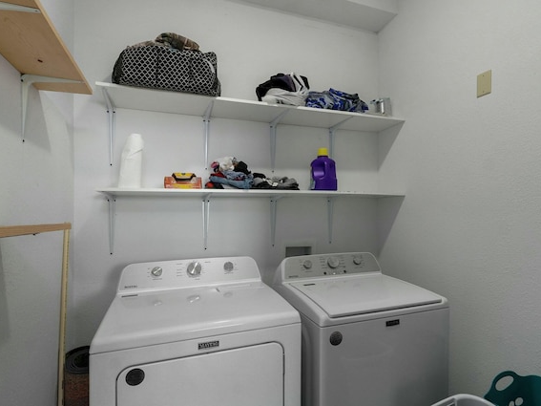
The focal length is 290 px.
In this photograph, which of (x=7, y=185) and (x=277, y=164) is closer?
(x=7, y=185)

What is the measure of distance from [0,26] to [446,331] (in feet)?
7.02

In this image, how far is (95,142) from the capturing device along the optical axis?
190cm

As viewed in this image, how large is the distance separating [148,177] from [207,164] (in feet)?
1.29

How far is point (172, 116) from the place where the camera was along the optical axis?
6.68 ft

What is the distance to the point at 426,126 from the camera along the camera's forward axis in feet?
6.35

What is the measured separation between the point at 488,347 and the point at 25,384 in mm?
2182

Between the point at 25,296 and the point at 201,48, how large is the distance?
5.84ft

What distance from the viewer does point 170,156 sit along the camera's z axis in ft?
6.64

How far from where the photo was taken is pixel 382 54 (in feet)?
8.04

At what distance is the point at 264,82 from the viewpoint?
2.05 metres

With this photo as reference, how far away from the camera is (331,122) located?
7.37 ft

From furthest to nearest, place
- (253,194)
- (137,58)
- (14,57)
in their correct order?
(253,194) → (137,58) → (14,57)

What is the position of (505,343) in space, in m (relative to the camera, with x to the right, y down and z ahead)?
(1.20, 0.71, 1.43)

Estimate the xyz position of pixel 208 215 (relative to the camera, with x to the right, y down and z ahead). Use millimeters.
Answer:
(-431, 87, 2084)

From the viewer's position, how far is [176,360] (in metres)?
1.11

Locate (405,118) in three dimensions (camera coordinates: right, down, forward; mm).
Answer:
(1015, -627, 2138)

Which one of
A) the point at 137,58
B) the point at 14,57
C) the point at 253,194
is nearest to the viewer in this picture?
the point at 14,57

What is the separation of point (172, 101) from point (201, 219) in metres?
0.78

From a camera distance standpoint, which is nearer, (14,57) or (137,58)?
(14,57)

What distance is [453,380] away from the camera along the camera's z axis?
1729 mm

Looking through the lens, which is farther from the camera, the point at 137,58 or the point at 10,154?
the point at 137,58

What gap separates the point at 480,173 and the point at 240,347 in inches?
60.0
